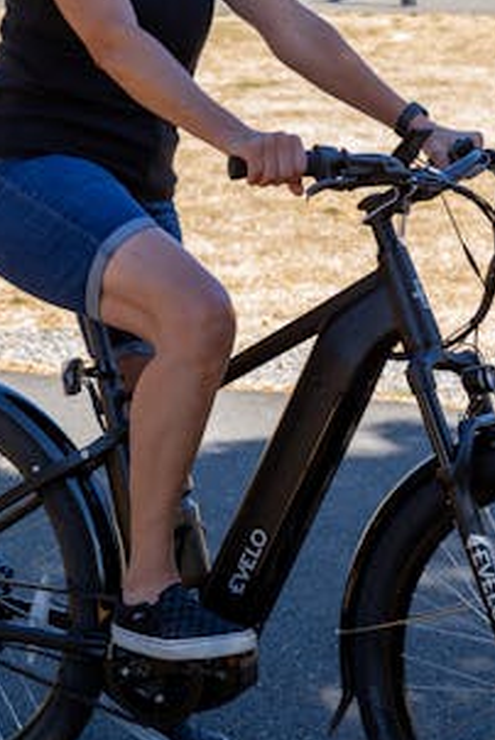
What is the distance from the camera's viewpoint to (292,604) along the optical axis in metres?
4.63

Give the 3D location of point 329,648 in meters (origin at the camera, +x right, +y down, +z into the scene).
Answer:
(0.17, 0.59, 4.33)

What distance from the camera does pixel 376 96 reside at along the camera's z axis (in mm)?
3371

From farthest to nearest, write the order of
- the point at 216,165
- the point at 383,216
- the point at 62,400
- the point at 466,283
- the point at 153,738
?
1. the point at 216,165
2. the point at 466,283
3. the point at 62,400
4. the point at 153,738
5. the point at 383,216

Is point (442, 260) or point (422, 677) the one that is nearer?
point (422, 677)

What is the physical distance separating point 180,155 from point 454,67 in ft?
19.5

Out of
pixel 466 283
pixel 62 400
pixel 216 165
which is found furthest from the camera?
pixel 216 165

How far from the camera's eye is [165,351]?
311 cm

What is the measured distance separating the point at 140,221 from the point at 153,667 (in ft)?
2.38

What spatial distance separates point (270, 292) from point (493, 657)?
5104 mm

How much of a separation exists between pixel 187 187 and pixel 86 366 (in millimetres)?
7685

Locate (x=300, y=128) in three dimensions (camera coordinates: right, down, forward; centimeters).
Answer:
(36, -165, 1368)

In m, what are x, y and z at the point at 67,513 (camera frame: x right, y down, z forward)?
(-0.30, 0.24, 3.38)

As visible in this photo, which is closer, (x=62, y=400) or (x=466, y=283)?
(x=62, y=400)

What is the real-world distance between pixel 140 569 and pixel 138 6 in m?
0.91

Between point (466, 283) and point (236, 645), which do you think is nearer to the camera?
point (236, 645)

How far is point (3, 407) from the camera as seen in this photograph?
3.43 metres

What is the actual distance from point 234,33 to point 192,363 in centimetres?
1866

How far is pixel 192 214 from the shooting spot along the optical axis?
10133 mm

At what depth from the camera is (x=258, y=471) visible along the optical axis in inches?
129

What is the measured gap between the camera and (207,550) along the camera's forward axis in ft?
11.2

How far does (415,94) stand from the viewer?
15.7 m

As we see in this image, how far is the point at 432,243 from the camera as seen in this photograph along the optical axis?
9470 millimetres
